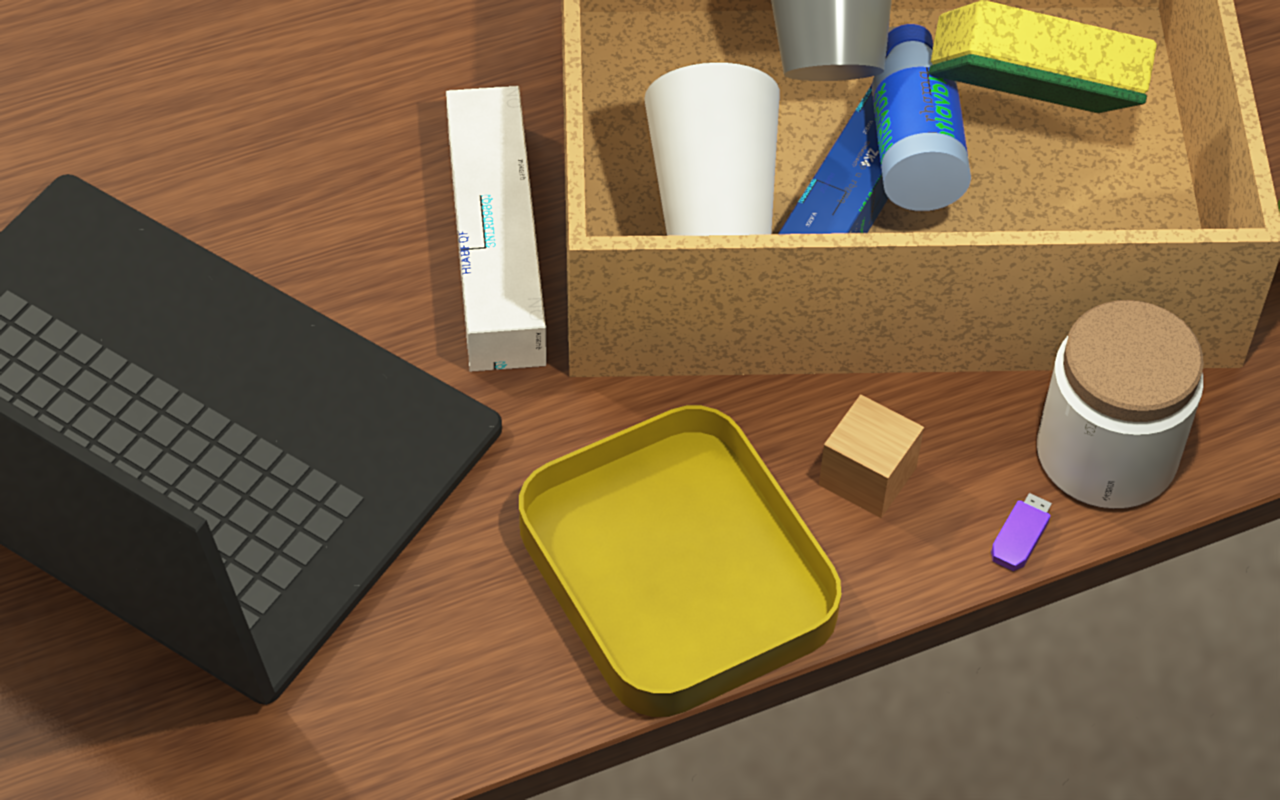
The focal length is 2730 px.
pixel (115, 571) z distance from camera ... 1.43m.
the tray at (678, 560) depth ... 1.53m.
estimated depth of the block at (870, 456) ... 1.53m.
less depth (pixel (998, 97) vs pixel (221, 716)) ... Pixel (221, 716).
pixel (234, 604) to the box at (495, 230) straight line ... 0.35m.
